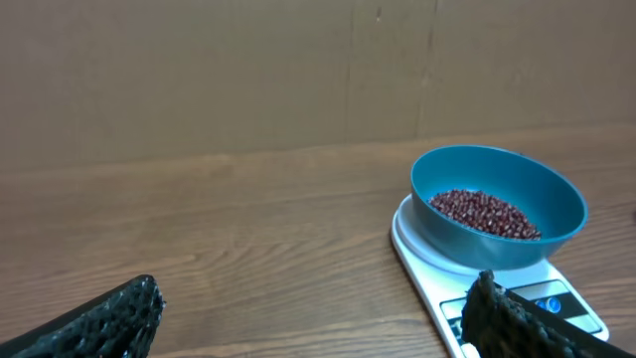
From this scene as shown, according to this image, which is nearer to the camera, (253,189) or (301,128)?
(253,189)

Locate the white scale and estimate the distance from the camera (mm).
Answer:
(427, 264), 351 mm

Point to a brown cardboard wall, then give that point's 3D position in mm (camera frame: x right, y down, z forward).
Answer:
[298,69], at (-36, -188, 547)

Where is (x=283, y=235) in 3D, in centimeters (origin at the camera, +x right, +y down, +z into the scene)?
(-4.7, 7.2, 42.2)

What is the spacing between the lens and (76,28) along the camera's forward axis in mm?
460

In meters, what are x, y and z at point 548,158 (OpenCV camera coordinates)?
(0.409, -0.039, 0.572)

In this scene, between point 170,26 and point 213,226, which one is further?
point 170,26

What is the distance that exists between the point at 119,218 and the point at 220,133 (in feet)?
0.710

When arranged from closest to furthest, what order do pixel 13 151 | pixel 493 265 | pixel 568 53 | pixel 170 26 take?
pixel 493 265 → pixel 170 26 → pixel 13 151 → pixel 568 53

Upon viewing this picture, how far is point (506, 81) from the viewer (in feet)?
2.056

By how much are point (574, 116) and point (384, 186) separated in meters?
0.522

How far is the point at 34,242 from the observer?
0.416 meters

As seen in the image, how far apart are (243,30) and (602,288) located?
1.881 feet

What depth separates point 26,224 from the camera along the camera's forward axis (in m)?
0.446

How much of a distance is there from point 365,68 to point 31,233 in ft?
1.826

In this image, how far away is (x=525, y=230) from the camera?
349 millimetres

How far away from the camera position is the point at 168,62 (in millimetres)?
505

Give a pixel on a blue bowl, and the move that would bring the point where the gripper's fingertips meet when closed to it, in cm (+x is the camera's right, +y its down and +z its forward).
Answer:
(477,246), offset (14.5, 2.6, 19.7)

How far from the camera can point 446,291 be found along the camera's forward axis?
323 mm

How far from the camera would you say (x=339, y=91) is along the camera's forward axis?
22.88 inches
